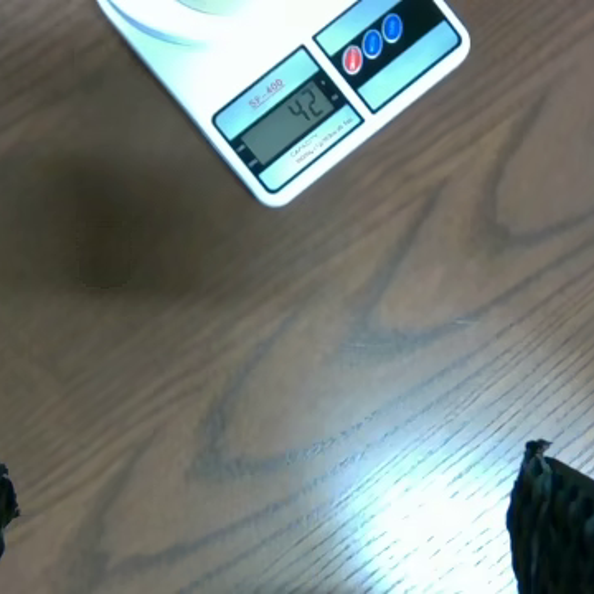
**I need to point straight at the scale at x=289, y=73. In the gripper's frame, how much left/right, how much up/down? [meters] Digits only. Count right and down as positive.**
(+0.015, -0.053)

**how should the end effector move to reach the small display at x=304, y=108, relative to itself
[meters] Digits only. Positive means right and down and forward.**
(+0.023, -0.036, +0.244)

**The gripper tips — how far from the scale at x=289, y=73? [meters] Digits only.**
0.258

